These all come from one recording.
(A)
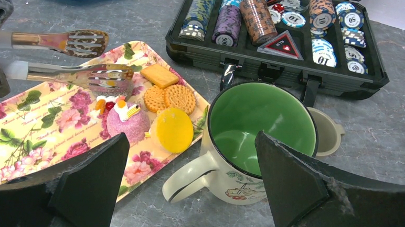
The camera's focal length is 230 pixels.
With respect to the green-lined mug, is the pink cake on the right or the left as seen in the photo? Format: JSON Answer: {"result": "left"}
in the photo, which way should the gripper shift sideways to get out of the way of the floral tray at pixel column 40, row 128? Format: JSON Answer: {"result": "right"}
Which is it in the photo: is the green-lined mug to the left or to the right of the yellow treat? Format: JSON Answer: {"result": "right"}
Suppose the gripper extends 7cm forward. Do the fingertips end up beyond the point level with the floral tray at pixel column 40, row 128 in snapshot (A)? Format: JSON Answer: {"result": false}
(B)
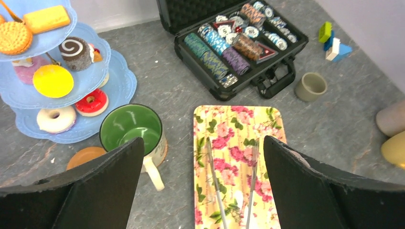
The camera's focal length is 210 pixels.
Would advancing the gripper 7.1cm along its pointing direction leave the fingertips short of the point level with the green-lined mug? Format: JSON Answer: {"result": true}
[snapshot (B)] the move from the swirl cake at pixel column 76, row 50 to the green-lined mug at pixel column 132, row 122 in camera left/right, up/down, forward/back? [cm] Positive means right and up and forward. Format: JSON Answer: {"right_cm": 9.0, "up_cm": -13.2, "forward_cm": 3.8}
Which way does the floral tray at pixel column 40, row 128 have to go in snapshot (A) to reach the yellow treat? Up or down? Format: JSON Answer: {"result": "up"}
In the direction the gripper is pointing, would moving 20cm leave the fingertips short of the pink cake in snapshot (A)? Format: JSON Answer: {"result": false}
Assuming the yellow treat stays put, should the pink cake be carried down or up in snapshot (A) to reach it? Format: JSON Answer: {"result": "up"}
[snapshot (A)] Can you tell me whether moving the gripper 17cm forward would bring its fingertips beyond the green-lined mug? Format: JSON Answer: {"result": true}
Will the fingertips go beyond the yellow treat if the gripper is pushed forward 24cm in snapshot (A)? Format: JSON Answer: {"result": true}
